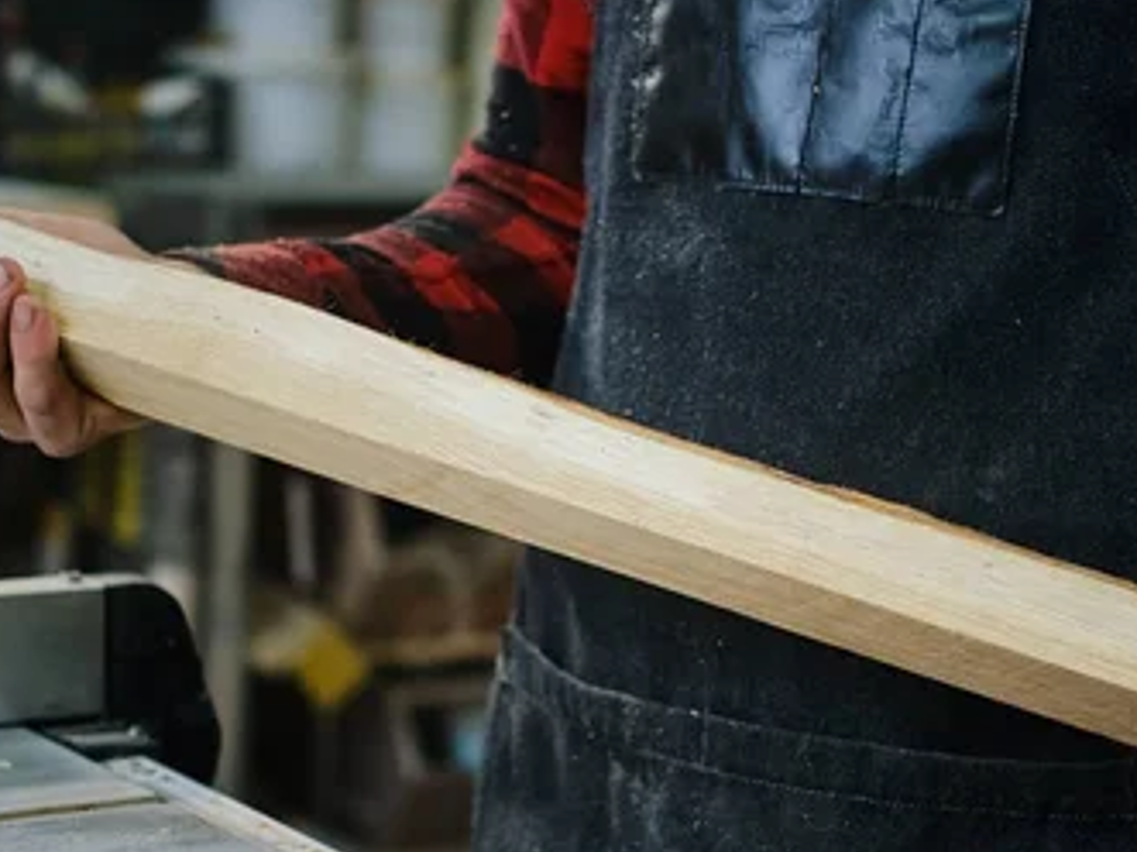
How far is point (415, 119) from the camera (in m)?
3.793
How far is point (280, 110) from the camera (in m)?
3.740
